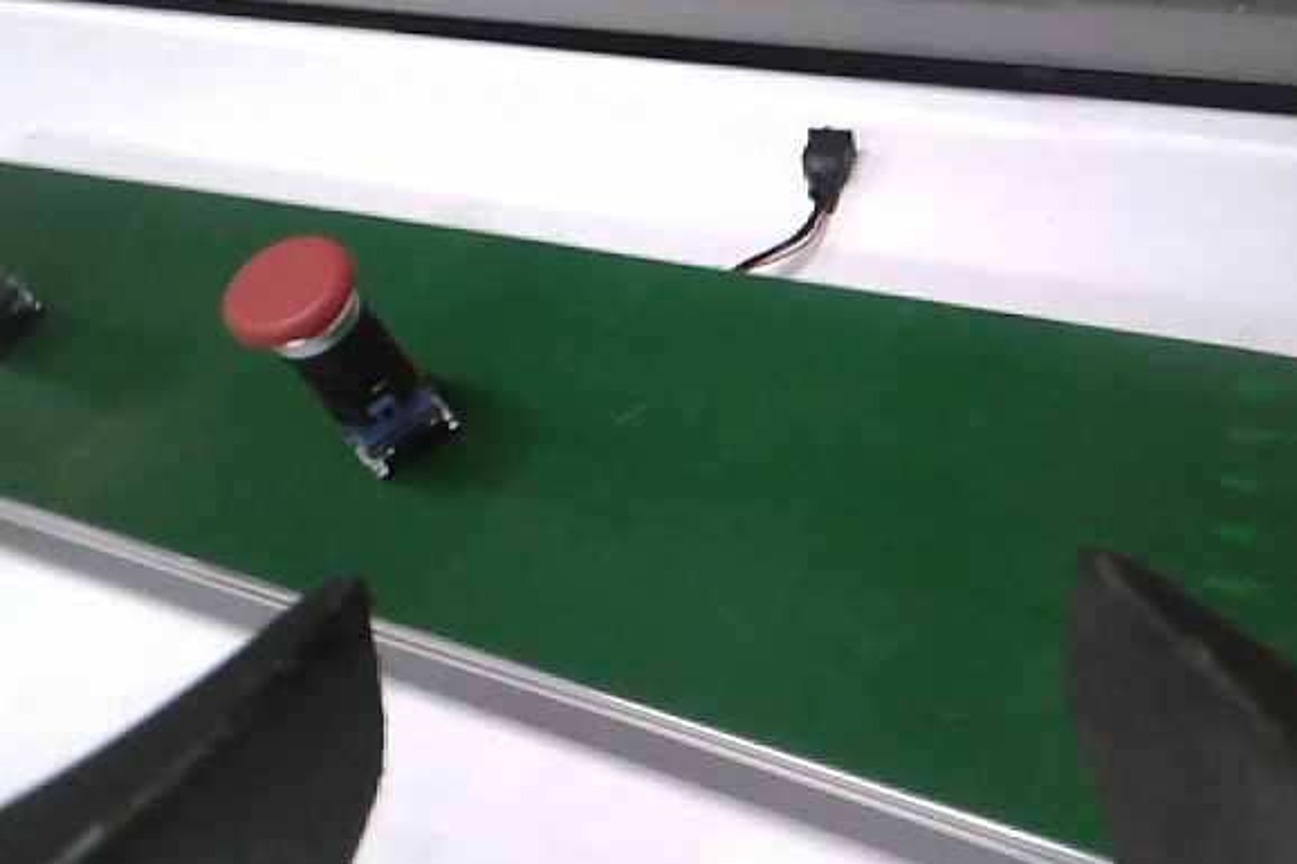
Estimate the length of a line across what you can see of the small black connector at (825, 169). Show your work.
Physical size ≈ 3.5 cm
Endpoints: (817, 205), (836, 129)
Size in the image = √((836 - 817)² + (205 - 129)²) = 78 px
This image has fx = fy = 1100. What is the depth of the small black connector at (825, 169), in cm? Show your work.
Distance from the camera = focal length · physical size / size in the image = 1100 · 3.5 / 78 = 49.4 cm
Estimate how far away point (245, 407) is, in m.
0.383
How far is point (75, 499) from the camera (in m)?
0.374
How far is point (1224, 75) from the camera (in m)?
0.457
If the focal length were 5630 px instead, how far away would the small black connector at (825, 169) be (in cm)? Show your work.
Distance from the camera = focal length · physical size / size in the image = 5630 · 3.5 / 78 = 252.6 cm
